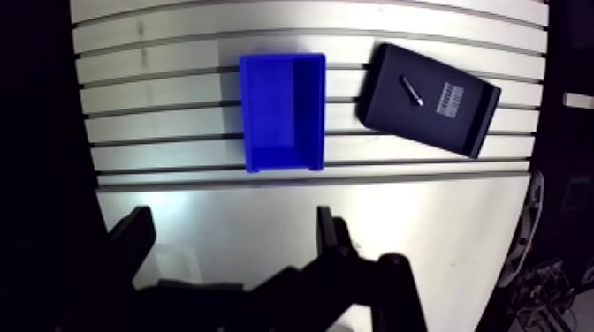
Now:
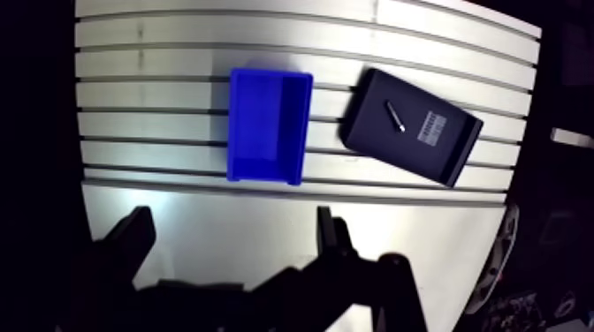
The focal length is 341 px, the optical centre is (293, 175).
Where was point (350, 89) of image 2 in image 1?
[363, 67]
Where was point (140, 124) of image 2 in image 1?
[151, 124]
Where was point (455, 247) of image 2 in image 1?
[483, 220]
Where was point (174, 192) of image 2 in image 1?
[192, 191]
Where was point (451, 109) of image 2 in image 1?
[467, 78]
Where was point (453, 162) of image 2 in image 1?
[474, 133]
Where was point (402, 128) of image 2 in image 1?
[420, 102]
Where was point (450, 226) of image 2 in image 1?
[476, 199]
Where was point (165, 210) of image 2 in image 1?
[184, 210]
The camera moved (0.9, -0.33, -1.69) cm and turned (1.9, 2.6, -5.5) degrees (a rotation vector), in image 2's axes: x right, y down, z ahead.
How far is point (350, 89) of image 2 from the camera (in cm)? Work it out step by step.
Match in image 1: (363, 67)
Lens distortion: too large to triangulate
Depth ≈ 49.7 cm
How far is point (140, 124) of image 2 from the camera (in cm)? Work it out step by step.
Match in image 1: (151, 124)
Lens distortion: too large to triangulate
Depth ≈ 49.1 cm
